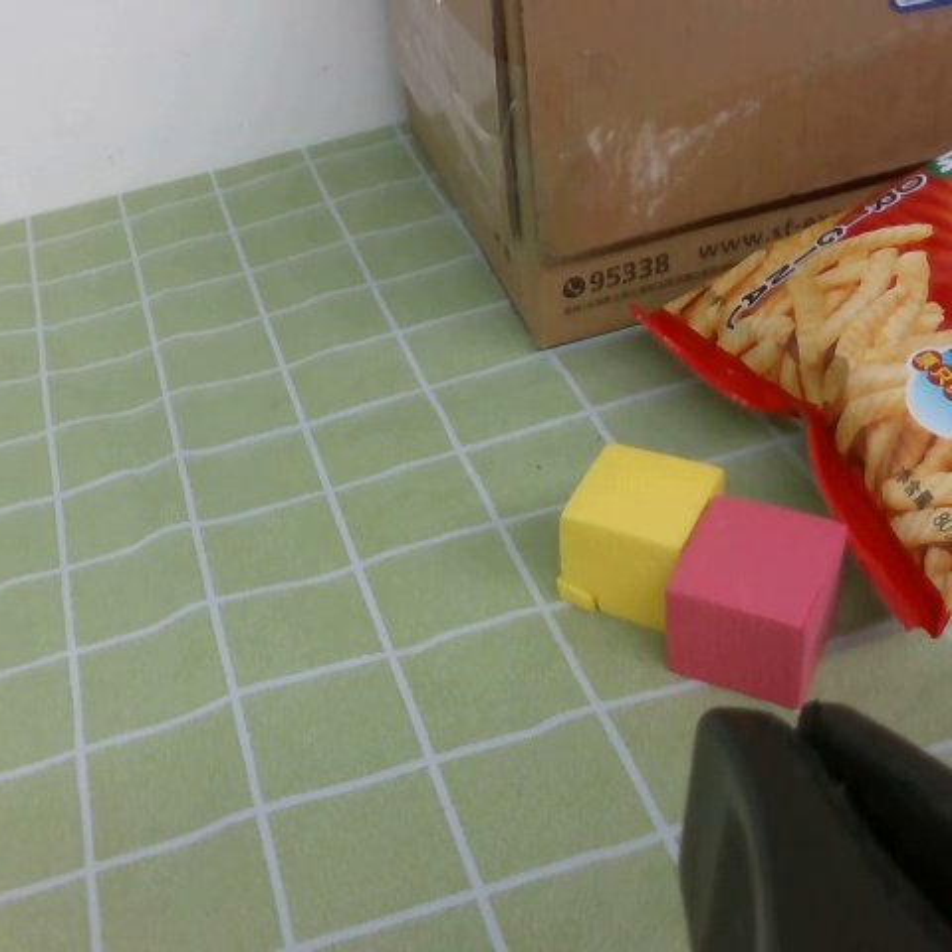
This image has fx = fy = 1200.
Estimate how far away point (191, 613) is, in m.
0.387
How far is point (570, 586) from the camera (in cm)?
35.6
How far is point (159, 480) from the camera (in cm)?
44.2
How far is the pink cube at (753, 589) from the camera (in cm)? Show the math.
True size: about 5.0 cm
Edge pixels: (724, 687), (778, 509)
Apparent size = sqrt((778 - 724)^2 + (687 - 509)^2) = 186 px
Distance from the camera = focal length * true size / apparent size = 1200 * 5.0 / 186 = 32.3 cm
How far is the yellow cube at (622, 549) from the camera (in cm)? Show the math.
True size: about 4.8 cm
Edge pixels: (598, 607), (662, 455)
Apparent size = sqrt((662 - 598)^2 + (607 - 455)^2) = 165 px
Distance from the camera = focal length * true size / apparent size = 1200 * 4.8 / 165 = 34.9 cm
